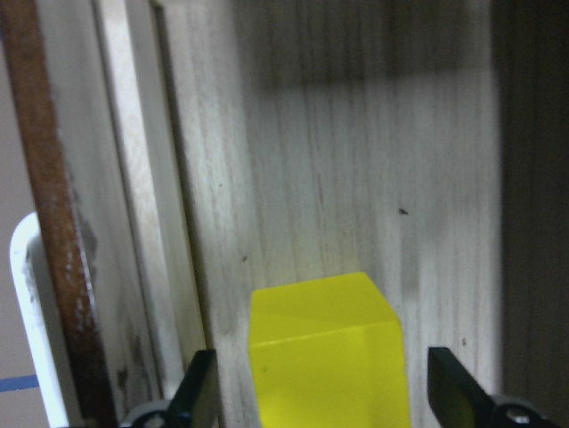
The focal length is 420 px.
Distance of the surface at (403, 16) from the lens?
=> 6.4 in
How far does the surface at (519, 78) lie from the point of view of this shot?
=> 6.8 in
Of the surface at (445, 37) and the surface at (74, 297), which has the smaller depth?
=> The surface at (74, 297)
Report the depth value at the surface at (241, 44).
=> 6.4 in
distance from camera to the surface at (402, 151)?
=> 6.9 in
